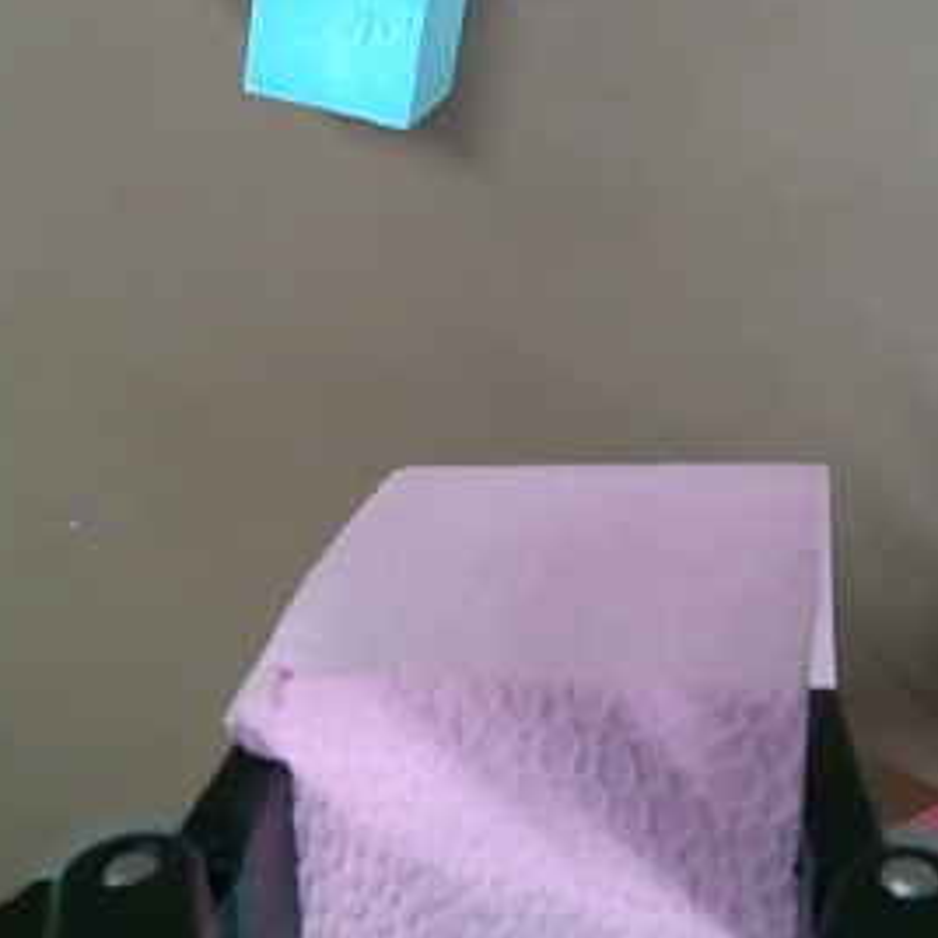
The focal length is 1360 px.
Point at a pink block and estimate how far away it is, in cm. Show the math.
Pixel: (533, 687)
Endpoints: (299, 787), (799, 787)
Apparent span = 799 − 299 = 500 px
Physical span ≈ 5.0 cm
Depth = focal length × physical span ÷ apparent span = 1360 × 5.0 ÷ 500 = 13.6 cm
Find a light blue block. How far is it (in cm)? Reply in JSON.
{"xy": [355, 5], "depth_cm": 44.8}
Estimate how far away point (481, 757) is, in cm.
13.3
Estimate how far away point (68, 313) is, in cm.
56.7
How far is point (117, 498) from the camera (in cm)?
59.5
